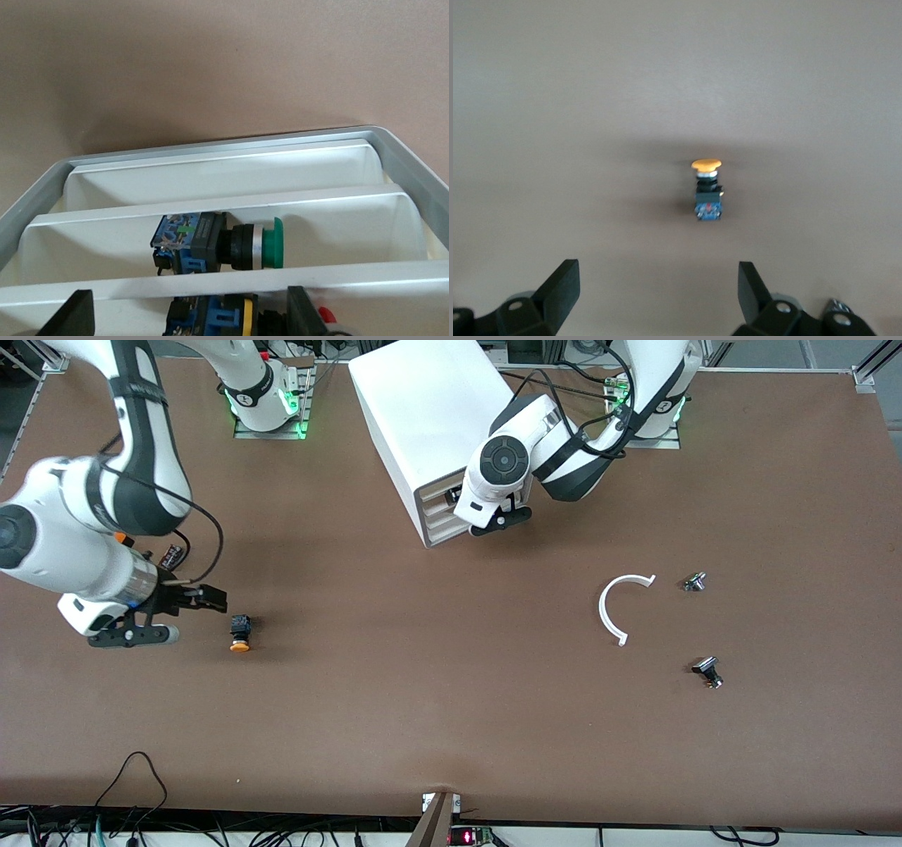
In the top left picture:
To grab the top drawer at (x=42, y=293), do I steer left or right? Answer in JSON.
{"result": "left"}

How do I reposition the tool tip sideways and up or down so it's aimed at the green-capped switch at (x=227, y=245)? [cm] Answer in JSON. Use signs: + is left and up.
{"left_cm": -1.9, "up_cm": 1.4}

Please report the distance between the lens and the top drawer at (x=42, y=293). [cm] Answer in JSON.
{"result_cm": 16.9}

Tool tip moves 9.1 cm along its heading. Still short of the green-capped switch at (x=227, y=245) afterwards? Answer in JSON.
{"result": false}

